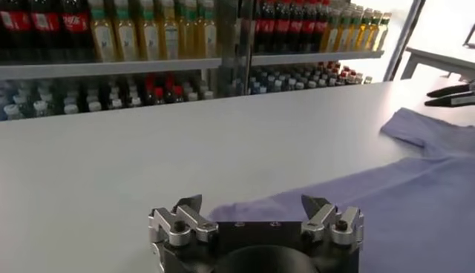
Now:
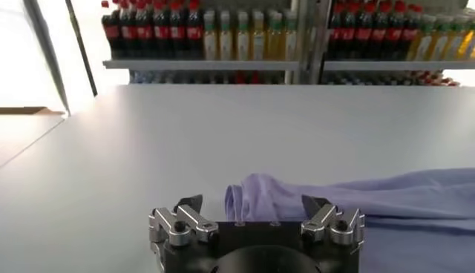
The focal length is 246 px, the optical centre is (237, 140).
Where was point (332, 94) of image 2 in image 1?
[300, 105]
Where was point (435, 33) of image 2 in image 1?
[339, 25]
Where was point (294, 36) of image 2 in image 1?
[213, 28]
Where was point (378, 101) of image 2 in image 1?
[349, 108]
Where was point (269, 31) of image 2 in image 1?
[182, 22]
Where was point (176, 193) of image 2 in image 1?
out of view
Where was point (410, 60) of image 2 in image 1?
[322, 52]
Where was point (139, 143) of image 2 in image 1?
out of view
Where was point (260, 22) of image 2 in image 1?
[171, 10]
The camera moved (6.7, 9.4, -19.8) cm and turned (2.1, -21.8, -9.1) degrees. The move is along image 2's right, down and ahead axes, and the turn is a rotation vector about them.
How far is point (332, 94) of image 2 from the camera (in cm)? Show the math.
Same point in image 1: (300, 105)
Lens distortion: small
Corrected for the turn = (300, 105) rotated by (-2.1, 21.8, 9.1) degrees = (421, 129)
Parallax in x = 421 - 332 = 89 px
Pixels from centre = 421 - 237 = 184 px
Depth = (focal length × move right - pixels from centre × move ahead) / parallax = (246 × 6.7 - 184 × (-19.8)) / 89 = (1648.2 - (-3643.2)) / 89 = 5291.4 / 89 = 59.5 cm
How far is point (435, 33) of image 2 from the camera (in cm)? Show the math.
Same point in image 1: (339, 25)
Lens distortion: small
Corrected for the turn = (339, 25) rotated by (-2.1, 21.8, 9.1) degrees = (498, 34)
Parallax in x = 498 - 435 = 63 px
Pixels from centre = 498 - 237 = 261 px
Depth = (focal length × move right - pixels from centre × move ahead) / parallax = (246 × 6.7 - 261 × (-19.8)) / 63 = (1648.2 - (-5167.8)) / 63 = 6816 / 63 = 108.2 cm
